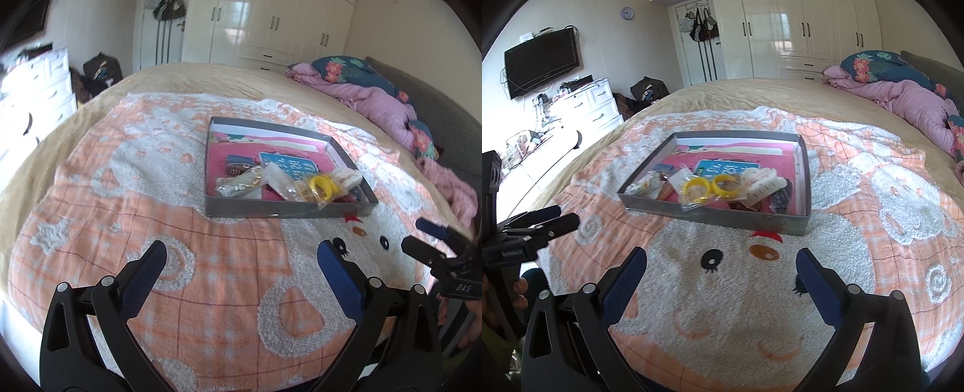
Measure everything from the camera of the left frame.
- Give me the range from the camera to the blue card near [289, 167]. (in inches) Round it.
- 13 inches
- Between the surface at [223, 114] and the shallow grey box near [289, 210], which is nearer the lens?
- the shallow grey box near [289, 210]
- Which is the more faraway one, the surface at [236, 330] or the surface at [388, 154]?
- the surface at [388, 154]
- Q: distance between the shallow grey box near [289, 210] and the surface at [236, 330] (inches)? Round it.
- 6 inches
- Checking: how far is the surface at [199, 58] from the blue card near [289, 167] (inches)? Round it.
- 101 inches
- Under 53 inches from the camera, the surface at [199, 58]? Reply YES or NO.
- NO
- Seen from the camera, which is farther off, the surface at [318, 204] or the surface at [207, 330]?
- the surface at [318, 204]
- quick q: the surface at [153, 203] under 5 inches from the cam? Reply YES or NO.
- NO
